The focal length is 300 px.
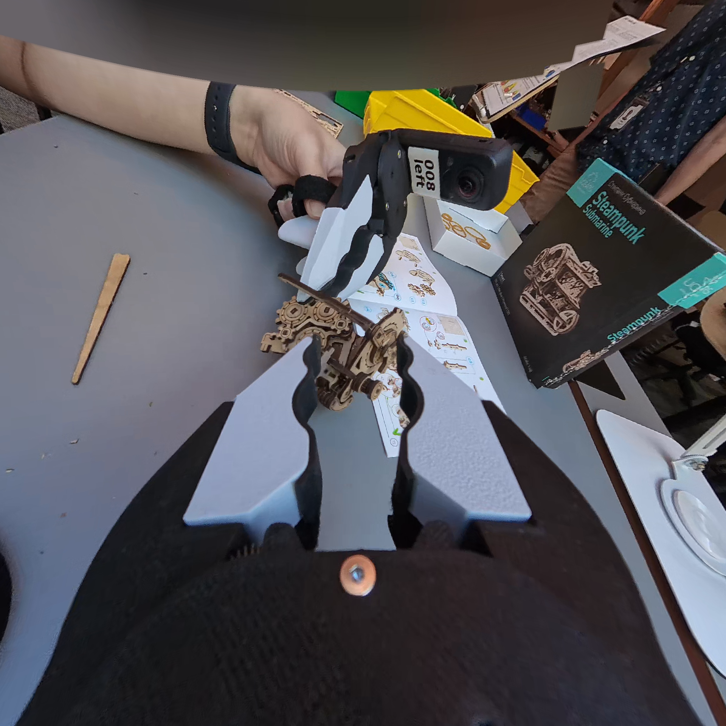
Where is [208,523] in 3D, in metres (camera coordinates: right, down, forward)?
(-0.032, 0.033, 0.062)

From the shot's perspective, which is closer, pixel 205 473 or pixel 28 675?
pixel 205 473

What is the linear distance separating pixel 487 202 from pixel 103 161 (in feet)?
1.050

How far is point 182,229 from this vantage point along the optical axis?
0.824 feet

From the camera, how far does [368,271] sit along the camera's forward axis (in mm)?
244

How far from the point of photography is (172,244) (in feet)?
0.781

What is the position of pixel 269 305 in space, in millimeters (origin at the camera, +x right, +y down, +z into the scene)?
(-75, -46, 243)

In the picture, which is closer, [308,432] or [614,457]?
[308,432]

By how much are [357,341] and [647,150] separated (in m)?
1.562

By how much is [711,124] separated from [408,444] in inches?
65.68

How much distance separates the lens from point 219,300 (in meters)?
0.226

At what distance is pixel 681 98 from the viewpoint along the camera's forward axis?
1.014 metres

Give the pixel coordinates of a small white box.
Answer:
(467, 239)

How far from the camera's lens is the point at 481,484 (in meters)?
0.069

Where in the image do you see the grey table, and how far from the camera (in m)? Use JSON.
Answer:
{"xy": [157, 219], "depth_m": 0.247}

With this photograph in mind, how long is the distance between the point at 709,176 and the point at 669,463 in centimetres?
514.6

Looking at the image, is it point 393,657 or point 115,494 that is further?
point 115,494

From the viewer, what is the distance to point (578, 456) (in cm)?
29.6

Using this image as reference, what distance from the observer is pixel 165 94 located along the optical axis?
250 mm

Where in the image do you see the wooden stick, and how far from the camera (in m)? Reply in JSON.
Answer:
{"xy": [100, 314], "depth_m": 0.181}

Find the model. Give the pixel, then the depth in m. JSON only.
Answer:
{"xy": [342, 345], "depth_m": 0.172}

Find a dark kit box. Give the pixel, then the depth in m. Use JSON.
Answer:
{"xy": [589, 282], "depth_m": 0.299}
